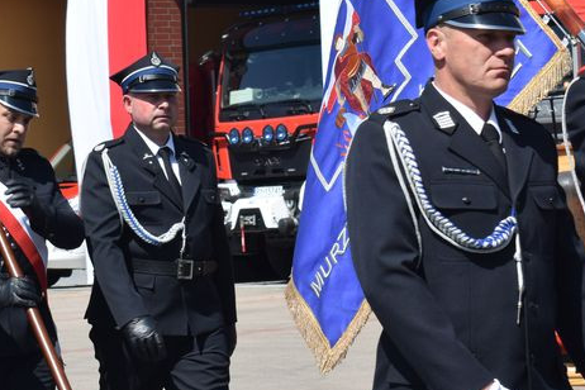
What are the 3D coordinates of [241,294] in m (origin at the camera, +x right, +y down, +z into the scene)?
(-0.58, 1.12, 22.47)

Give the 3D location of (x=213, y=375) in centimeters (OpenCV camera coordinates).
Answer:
(-30, 68, 744)

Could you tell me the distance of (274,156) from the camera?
22.7m

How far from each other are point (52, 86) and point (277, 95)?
812cm

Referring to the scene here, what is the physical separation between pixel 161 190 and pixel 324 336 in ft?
2.74

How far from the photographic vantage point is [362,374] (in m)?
14.1

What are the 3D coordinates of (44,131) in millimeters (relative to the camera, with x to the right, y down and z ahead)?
(-3779, -981, 30294)

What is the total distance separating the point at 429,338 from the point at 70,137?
85.9 ft

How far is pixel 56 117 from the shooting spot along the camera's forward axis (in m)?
30.5

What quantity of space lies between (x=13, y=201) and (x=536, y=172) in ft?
9.94

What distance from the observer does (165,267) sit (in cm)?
748

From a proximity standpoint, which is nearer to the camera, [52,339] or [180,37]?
[52,339]

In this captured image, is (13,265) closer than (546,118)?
Yes

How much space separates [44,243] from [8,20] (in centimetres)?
2236

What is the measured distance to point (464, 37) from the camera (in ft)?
15.4

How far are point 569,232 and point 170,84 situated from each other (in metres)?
3.08

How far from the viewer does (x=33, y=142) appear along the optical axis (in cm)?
3049

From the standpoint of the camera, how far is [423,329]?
4.46 meters

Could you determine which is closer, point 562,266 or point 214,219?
point 562,266

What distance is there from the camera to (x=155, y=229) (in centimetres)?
750

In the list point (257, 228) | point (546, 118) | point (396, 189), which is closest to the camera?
point (396, 189)

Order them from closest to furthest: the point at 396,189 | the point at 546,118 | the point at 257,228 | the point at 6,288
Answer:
the point at 396,189 < the point at 6,288 < the point at 546,118 < the point at 257,228

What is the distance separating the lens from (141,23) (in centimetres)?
2608
